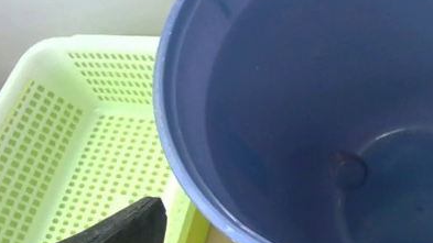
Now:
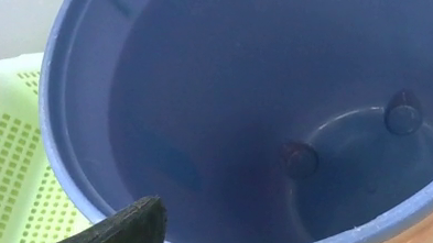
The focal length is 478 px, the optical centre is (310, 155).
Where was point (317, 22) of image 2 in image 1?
[395, 39]
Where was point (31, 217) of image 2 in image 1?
[65, 197]
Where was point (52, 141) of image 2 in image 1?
[170, 138]
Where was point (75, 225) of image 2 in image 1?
[111, 210]
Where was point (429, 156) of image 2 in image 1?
out of view
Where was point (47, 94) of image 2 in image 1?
[163, 89]
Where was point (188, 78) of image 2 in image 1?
[270, 82]
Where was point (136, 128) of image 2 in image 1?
[226, 128]
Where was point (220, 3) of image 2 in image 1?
[312, 12]
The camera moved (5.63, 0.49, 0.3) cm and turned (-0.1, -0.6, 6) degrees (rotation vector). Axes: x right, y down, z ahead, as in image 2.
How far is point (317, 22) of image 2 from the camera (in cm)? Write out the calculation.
Match in image 1: (395, 39)
Lens distortion: small
Corrected for the turn = (395, 39) rotated by (0.1, 0.6, -6) degrees = (388, 29)
Parallax in x = 388 - 317 = 71 px
Pixels from centre = 388 - 310 = 78 px
Depth = (focal length * move right - pixels from centre * move ahead) / parallax = (478 * 5.63 - 78 * 0.3) / 71 = (2691.14 - 23.4) / 71 = 2667.74 / 71 = 37.6 cm
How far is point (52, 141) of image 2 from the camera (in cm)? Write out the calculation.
Match in image 1: (170, 138)
Lens distortion: small
Corrected for the turn = (170, 138) rotated by (0.1, 0.6, -6) degrees = (174, 152)
Parallax in x = 174 - 52 = 122 px
Pixels from centre = 174 - 310 = -136 px
Depth = (focal length * move right - pixels from centre * move ahead) / parallax = (478 * 5.63 - (-136) * 0.3) / 122 = (2691.14 - (-40.8)) / 122 = 2731.94 / 122 = 22.4 cm
